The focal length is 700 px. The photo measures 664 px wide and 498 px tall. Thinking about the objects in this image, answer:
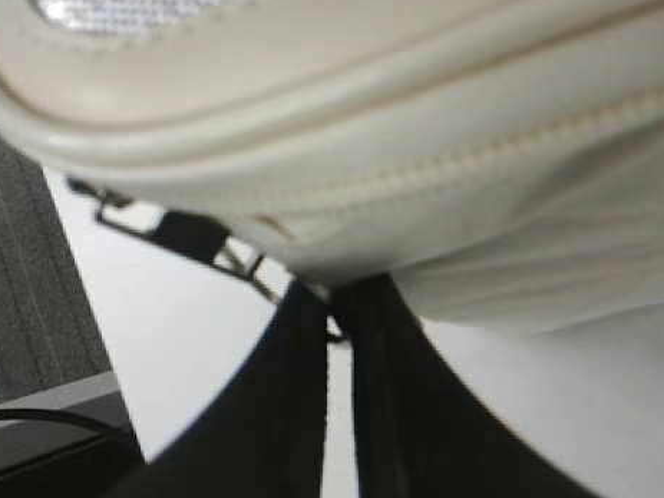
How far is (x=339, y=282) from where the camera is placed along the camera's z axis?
0.11m

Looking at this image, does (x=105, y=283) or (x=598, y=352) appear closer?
(x=598, y=352)

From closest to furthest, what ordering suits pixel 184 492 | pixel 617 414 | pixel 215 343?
pixel 184 492, pixel 617 414, pixel 215 343

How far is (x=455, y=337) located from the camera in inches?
7.48

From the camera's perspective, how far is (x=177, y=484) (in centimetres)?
6.7

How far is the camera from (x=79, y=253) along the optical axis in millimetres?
257

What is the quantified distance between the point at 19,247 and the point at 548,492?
1295mm

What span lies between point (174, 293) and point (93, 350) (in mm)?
951

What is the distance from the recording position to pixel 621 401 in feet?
0.56

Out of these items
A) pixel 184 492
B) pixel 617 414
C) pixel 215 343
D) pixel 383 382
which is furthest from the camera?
pixel 215 343

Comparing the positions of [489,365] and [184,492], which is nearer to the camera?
[184,492]

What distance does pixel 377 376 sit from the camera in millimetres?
88

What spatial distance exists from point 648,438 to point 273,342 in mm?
112

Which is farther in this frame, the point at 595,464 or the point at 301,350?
the point at 595,464

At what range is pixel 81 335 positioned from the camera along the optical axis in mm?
1139

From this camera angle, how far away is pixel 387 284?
11.3cm

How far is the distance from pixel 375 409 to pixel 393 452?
10 mm

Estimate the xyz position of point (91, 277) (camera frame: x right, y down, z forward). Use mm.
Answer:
(-84, 10, 252)

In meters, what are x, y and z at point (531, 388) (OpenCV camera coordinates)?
(0.050, 0.035, 0.179)

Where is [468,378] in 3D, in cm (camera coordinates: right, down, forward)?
(3.6, 3.3, 18.7)

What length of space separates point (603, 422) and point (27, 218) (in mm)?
1223

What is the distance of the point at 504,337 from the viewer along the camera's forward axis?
0.605 ft
